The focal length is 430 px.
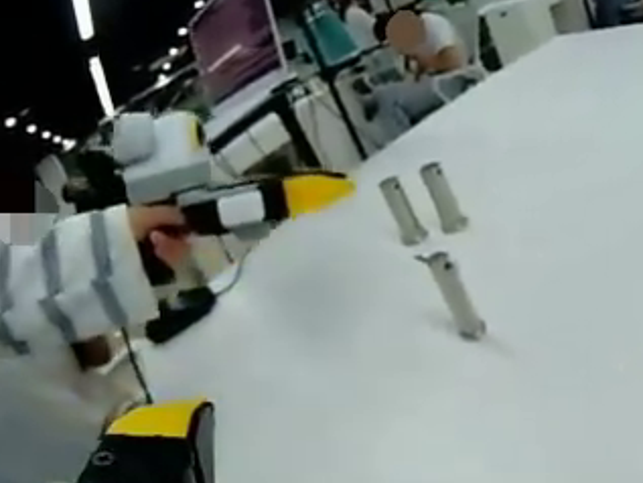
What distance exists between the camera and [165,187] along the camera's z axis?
32.0 cm

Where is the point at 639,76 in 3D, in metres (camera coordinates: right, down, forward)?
(0.447, -0.245, 0.463)

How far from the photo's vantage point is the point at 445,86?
2049 mm

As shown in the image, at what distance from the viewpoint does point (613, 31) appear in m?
0.753

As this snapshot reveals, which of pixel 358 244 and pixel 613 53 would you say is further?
pixel 613 53

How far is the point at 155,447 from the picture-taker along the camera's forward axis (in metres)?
0.090

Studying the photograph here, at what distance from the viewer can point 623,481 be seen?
0.422 feet

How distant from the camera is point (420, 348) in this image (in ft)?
0.907

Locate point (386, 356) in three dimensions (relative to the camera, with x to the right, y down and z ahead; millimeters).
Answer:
(42, 79, 287)

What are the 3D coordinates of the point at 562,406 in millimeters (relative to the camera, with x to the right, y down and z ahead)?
(115, 86, 179)

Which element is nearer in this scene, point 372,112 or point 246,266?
point 246,266

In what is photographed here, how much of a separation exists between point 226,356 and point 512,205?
1.001ft

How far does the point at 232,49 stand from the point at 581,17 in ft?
12.059

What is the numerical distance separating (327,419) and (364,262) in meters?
0.182

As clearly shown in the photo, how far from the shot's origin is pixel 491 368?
22.8 centimetres

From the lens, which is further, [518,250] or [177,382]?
[177,382]

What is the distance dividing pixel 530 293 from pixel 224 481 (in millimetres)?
250

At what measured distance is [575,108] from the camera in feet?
1.559

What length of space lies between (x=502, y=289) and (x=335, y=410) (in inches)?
5.58

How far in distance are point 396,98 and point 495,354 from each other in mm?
2078

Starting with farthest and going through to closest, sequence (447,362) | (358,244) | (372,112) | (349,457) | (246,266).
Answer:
(372,112), (246,266), (358,244), (447,362), (349,457)

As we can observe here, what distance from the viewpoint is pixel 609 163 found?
0.330 metres

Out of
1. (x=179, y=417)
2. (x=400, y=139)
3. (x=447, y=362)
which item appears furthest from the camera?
(x=400, y=139)
